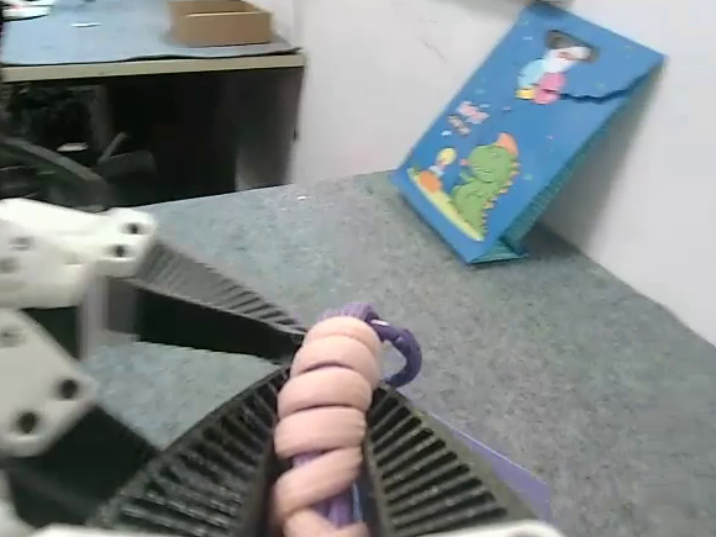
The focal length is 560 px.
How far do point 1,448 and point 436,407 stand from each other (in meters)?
0.345

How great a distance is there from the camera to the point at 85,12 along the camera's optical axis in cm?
125.7

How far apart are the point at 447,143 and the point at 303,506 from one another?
576mm

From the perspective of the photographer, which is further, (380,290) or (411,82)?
(411,82)

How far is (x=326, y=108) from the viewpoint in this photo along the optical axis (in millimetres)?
1028

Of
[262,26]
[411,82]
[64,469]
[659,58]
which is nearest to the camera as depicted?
[64,469]

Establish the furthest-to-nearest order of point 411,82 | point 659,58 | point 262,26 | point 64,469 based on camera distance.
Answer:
point 262,26
point 411,82
point 659,58
point 64,469

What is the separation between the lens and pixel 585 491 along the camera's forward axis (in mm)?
392

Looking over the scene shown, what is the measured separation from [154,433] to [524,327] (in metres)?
0.323

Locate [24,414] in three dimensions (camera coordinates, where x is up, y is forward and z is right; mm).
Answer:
(-34, 131, -78)

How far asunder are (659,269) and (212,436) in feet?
1.787

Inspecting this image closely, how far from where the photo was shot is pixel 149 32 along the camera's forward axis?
1167mm

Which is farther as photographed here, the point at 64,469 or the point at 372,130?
the point at 372,130

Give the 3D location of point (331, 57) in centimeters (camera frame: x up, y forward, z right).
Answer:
(36.7, 96.6, -4.6)

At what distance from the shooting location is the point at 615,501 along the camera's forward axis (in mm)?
388

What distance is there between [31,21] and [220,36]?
0.431 meters

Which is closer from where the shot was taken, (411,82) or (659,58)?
(659,58)

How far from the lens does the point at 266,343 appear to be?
18.5cm

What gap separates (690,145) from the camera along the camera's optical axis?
487 millimetres

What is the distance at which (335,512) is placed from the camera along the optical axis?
9.4 centimetres

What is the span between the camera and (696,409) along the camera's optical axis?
17.90 inches

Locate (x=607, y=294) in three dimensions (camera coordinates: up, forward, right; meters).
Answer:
(-0.026, 0.563, 0.248)

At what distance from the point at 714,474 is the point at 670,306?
17.8 centimetres
